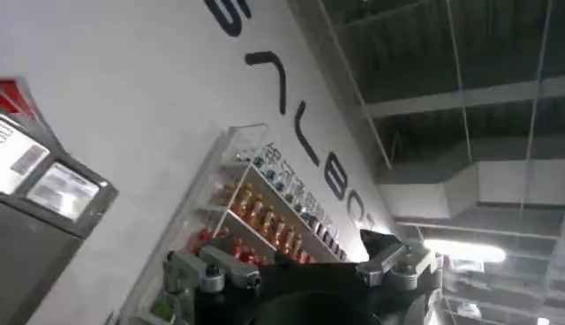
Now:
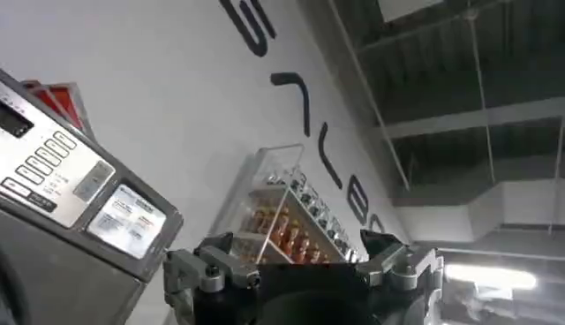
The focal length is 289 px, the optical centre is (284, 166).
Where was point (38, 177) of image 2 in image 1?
out of view
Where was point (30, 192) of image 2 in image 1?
out of view
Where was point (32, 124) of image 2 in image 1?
out of view
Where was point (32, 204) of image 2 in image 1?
out of view
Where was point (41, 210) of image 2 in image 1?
out of view
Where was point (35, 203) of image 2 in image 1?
out of view
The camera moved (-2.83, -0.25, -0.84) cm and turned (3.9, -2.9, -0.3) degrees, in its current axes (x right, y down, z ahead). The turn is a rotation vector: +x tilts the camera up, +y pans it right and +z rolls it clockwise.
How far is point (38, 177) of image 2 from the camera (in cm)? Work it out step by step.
Match in image 1: out of view, so can't triangulate
Estimated depth ~ 41.4 cm
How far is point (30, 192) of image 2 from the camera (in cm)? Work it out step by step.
Match in image 1: out of view, so can't triangulate
Estimated depth ~ 40.4 cm
